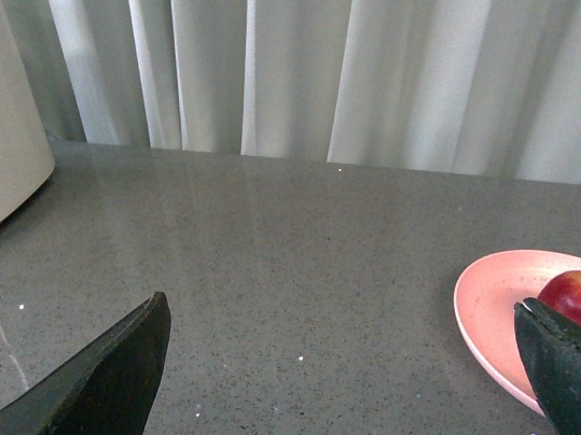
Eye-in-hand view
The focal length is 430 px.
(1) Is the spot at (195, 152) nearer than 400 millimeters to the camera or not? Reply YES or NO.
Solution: NO
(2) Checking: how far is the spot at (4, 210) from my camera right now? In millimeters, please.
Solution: about 554 millimeters
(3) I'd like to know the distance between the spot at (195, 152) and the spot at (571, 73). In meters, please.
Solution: about 0.607 meters
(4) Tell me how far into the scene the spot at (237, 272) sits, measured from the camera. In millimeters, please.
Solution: about 486 millimeters
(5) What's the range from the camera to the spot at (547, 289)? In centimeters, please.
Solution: about 38.2 centimeters
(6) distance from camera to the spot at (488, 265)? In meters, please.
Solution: about 0.460 meters
